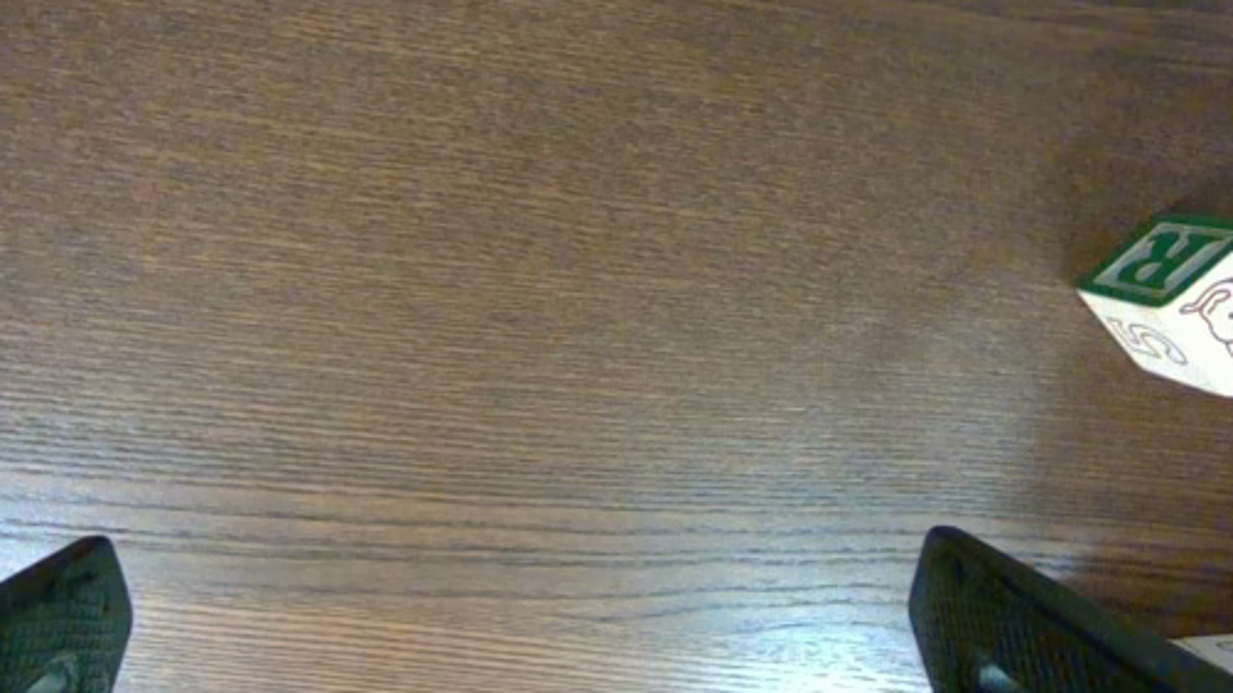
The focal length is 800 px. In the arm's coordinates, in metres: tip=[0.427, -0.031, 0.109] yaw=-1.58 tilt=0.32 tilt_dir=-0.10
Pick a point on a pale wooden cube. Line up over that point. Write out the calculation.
Pale wooden cube: at (1192, 308)
Where the gripper would land: (507, 362)
Error right in the picture ≈ 0.160 m
Error up in the picture ≈ 0.019 m
Picture right, in the arm's axes = (cos(yaw), sin(yaw)) = (cos(-1.58), sin(-1.58)) = (-0.009, -1.000)
Picture up, in the arm's axes = (-sin(yaw), cos(yaw)) = (1.000, -0.009)
Move = error right × picture right + error up × picture up = 0.160 × (-0.009, -1.000) + 0.019 × (1.000, -0.009) = (0.018, -0.160) m
New position = tip + move = (0.427, -0.031) + (0.018, -0.160) = (0.445, -0.191) m
Distance to move = √(0.018² + (-0.160)²) = 0.161 m
Lined up before moving (within 0.02 m)? 0.161 ≥ 0.02, so no
